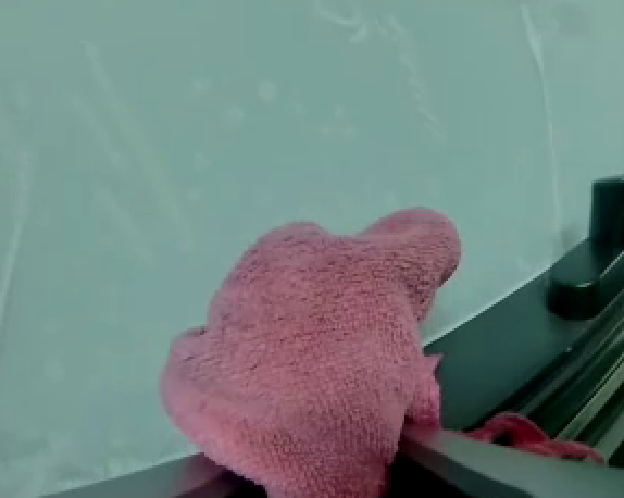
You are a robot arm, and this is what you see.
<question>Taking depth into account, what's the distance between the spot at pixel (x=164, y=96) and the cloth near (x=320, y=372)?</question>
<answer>10.0 cm</answer>
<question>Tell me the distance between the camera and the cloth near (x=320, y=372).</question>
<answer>7.1 cm</answer>
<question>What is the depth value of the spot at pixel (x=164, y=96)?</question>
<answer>10.1 cm</answer>
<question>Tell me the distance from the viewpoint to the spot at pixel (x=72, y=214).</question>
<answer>9.7 cm</answer>
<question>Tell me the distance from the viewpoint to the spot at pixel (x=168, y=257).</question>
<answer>11.2 cm</answer>
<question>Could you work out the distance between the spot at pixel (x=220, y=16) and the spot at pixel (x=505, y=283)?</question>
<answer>19.7 cm</answer>
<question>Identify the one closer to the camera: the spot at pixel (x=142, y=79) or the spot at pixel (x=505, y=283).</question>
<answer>the spot at pixel (x=142, y=79)</answer>
